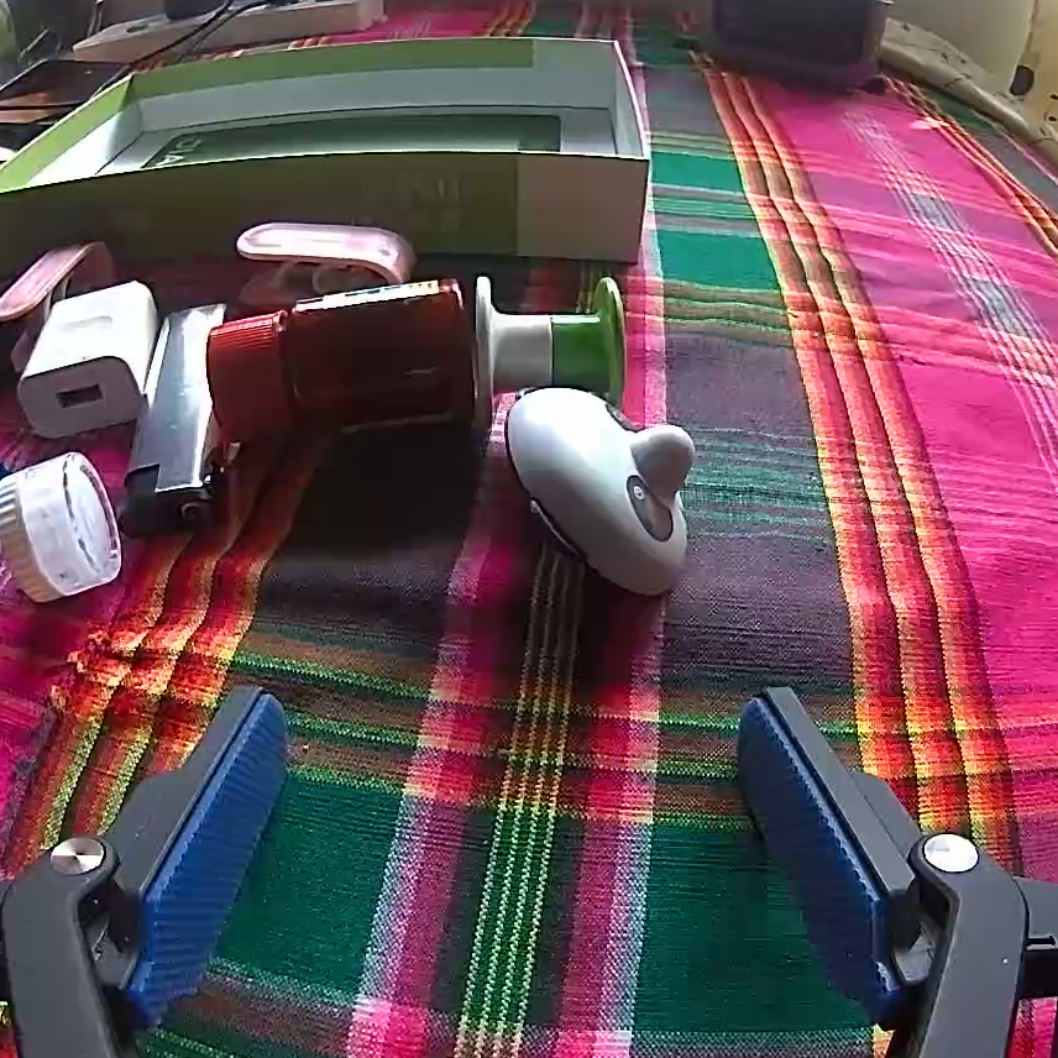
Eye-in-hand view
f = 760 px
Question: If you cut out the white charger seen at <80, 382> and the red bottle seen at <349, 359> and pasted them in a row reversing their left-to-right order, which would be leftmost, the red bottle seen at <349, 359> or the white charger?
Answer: The red bottle.

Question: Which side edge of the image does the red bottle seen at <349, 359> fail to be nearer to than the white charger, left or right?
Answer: Left.

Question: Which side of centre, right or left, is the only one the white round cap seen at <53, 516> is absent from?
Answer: Right.

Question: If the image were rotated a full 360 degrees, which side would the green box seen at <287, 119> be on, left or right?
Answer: Left.

